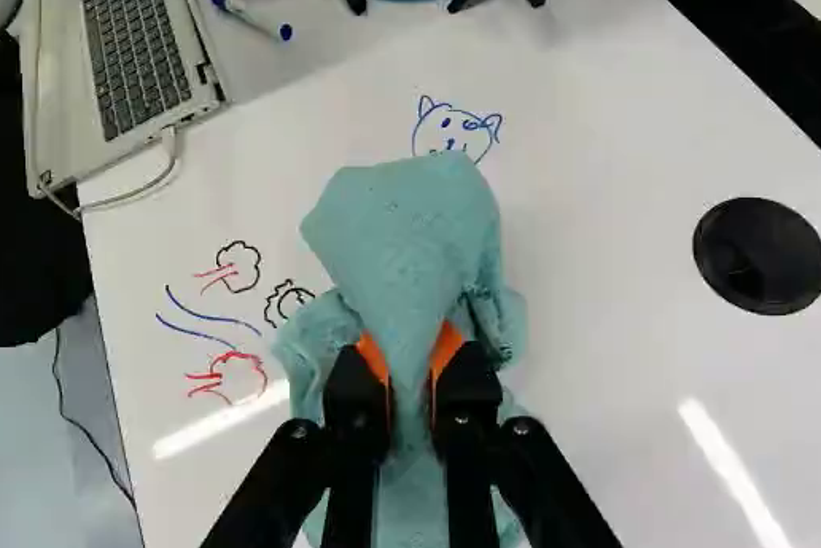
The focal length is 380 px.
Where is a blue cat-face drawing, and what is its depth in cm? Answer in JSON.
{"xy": [454, 128], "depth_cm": 34.6}
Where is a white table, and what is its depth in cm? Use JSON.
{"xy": [595, 429], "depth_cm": 26.0}
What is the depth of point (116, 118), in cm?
39.5
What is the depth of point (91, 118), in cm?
40.2
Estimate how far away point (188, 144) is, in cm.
38.6
